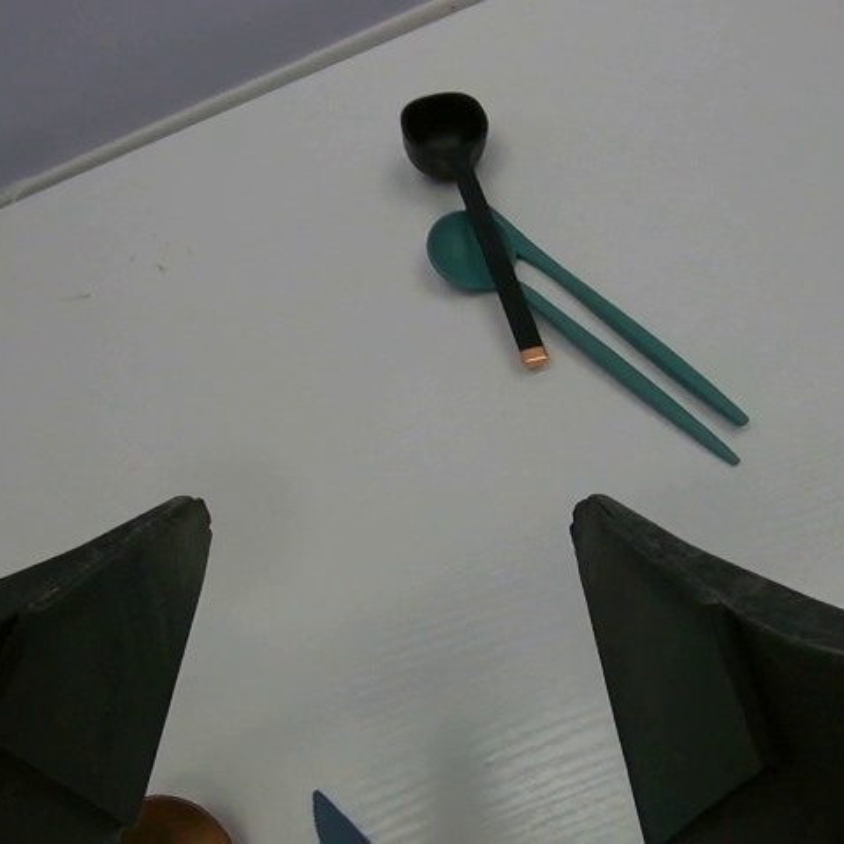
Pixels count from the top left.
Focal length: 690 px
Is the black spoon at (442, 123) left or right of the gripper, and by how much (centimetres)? 2.2 cm to the right, roughly.
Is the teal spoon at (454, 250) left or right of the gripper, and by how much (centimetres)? 2.6 cm to the right, roughly.
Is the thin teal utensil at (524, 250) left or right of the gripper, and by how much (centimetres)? 5.9 cm to the right, roughly.
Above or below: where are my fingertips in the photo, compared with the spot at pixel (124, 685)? In the photo, the fingertips are above the spot at pixel (124, 685).
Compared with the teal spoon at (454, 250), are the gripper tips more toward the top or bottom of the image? The gripper tips are nearer the bottom of the image than the teal spoon at (454, 250).
